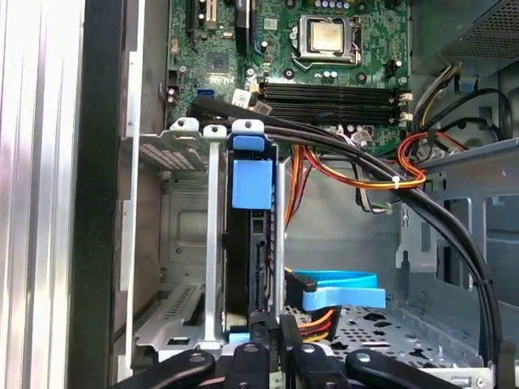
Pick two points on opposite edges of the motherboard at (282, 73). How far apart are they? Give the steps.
Physical size: about 24.2 cm
Edge pixels: (168, 71), (407, 77)
Size in pixels = sqrt((407 - 168)^2 + (77 - 71)^2) = 239 px
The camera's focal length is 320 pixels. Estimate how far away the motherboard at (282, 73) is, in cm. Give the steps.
Depth = focal length * physical size / size in pixels = 320 * 24.2 / 239 = 32.4 cm
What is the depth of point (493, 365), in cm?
16.9
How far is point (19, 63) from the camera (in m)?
0.323
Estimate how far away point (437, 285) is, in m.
0.277
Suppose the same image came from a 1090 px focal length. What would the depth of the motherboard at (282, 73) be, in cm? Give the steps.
Depth = focal length * physical size / size in pixels = 1090 * 24.2 / 239 = 110.4 cm
